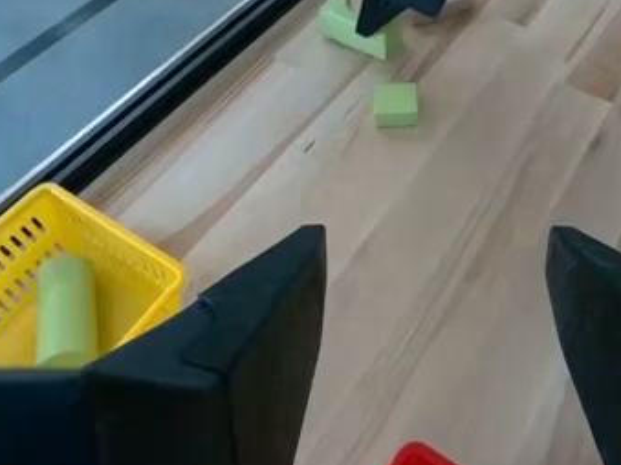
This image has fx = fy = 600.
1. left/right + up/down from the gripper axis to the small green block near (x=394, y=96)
0.010 meters to the left, 0.053 meters down
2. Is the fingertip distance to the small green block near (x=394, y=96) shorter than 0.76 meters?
Yes
